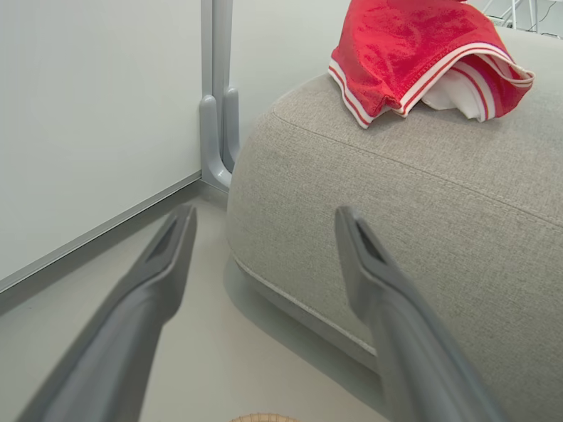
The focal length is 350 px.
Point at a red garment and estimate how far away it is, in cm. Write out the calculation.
Pixel: (417, 37)
Edges: (334, 49), (530, 87)
Span in the image = sqrt((530 - 334)^2 + (87 - 49)^2) = 200 px
Actual span: about 19.0 cm
Distance = focal length * actual span / span in the image = 350 * 19.0 / 200 = 33.2 cm
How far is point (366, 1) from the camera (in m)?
0.36
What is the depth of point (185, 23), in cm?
55.5
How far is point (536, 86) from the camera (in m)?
0.41
